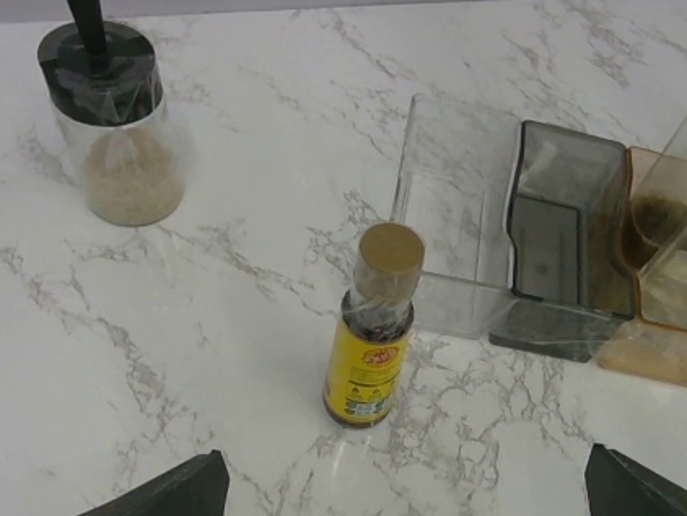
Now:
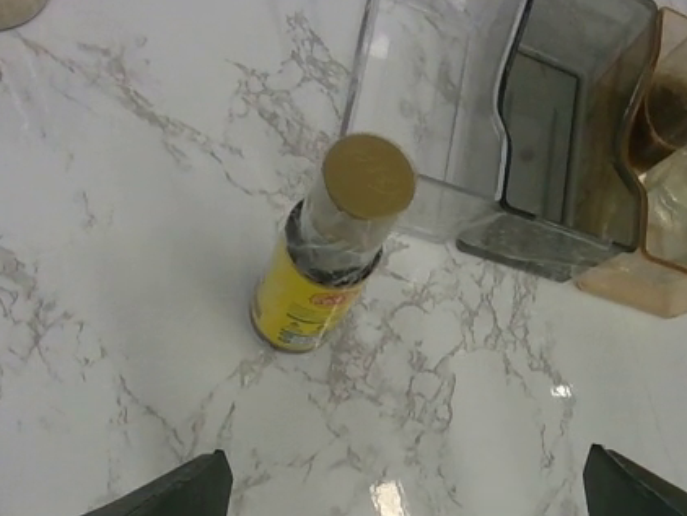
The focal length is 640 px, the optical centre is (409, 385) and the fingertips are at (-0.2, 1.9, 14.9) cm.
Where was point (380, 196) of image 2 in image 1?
[401, 257]
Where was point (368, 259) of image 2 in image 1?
[402, 314]
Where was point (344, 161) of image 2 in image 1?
[374, 240]
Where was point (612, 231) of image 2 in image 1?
[613, 307]
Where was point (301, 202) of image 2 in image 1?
[352, 286]
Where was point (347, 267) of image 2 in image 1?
[386, 323]
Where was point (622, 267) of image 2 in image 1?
[629, 336]
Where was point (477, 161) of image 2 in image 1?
[497, 272]
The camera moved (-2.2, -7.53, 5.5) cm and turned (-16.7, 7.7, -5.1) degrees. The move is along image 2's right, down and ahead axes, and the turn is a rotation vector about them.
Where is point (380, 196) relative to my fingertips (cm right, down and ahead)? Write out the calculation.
Same point in image 1: (401, 257)
Lens distortion: small
With the camera's turn undone = (401, 257) rotated by (16.7, -7.7, 5.1) degrees = (330, 38)
Shift in y = 38 − 196 = -158 px
Pixels from centre = 38 − 385 = -347 px
Depth = (focal length × move down − pixels from centre × move ahead) / shift = (640 × (-7.53) − (-347) × 5.5) / (-158) = (-4819.2 − (-1908.5)) / (-158) = -2910.7 / (-158) = 18.4 cm
Right of the camera = (x − centre x) × depth / focal length = (380 − 409) × 18.4 / 640 = -0.8 cm
Down from the camera = (y − centre y) × depth / focal length = (196 − 385) × 18.4 / 640 = -5.4 cm
Offset = (right, down, depth) − fingertips = (-0.8, -5.4, 18.4) − (-0.2, 1.9, 14.9) = (-0.6, -7.3, 3.5) cm
Between the fingers? no
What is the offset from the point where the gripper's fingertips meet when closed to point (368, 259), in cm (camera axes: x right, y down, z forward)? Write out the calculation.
Same point in image 1: (402, 314)
Lens distortion: small
With the camera's turn undone = (402, 314) rotated by (16.7, -7.7, 5.1) degrees = (327, 107)
Shift in y = 107 − 259 = -152 px
Pixels from centre = 107 − 385 = -278 px
Depth = (focal length × move down − pixels from centre × move ahead) / shift = (640 × (-7.53) − (-278) × 5.5) / (-152) = (-4819.2 − (-1529)) / (-152) = -3290.2 / (-152) = 21.6 cm
Right of the camera = (x − centre x) × depth / focal length = (368 − 409) × 21.6 / 640 = -1.4 cm
Down from the camera = (y − centre y) × depth / focal length = (259 − 385) × 21.6 / 640 = -4.3 cm
Offset = (right, down, depth) − fingertips = (-1.4, -4.3, 21.6) − (-0.2, 1.9, 14.9) = (-1.2, -6.2, 6.7) cm
Between the fingers? no
